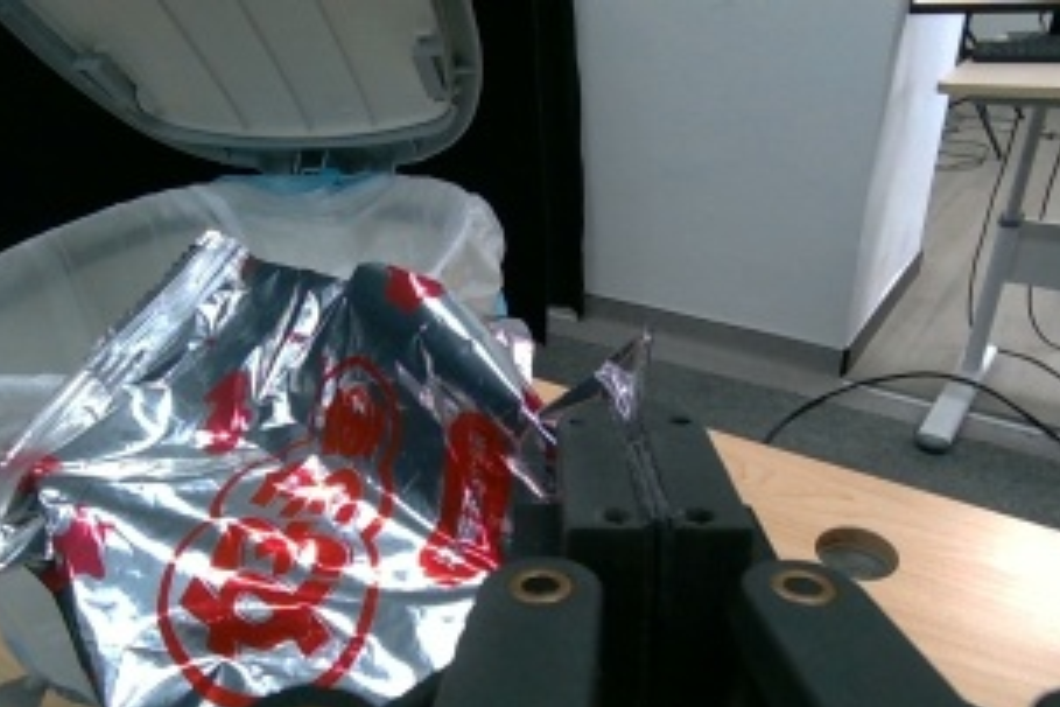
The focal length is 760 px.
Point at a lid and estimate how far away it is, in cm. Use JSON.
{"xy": [278, 85], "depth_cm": 33.3}
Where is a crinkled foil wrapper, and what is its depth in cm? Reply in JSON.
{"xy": [253, 495], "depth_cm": 13.9}
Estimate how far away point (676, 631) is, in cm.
8.2
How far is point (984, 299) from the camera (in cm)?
169.6
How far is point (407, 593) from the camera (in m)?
0.121
